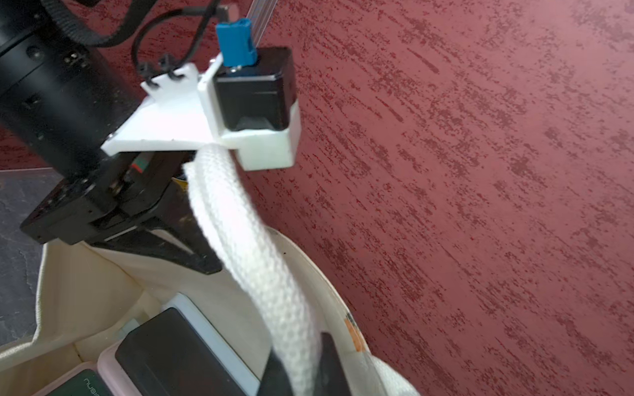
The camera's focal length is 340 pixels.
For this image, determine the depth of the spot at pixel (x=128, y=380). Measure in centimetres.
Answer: 31.7 cm.
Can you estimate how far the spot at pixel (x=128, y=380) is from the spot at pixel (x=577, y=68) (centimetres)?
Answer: 59.0 cm.
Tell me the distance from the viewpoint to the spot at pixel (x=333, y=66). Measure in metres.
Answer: 0.620 m.
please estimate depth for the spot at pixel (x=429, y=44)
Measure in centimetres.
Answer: 51.6 cm.
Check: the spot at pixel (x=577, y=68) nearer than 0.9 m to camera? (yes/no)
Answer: Yes.
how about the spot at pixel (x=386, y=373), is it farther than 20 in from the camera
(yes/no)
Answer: No.
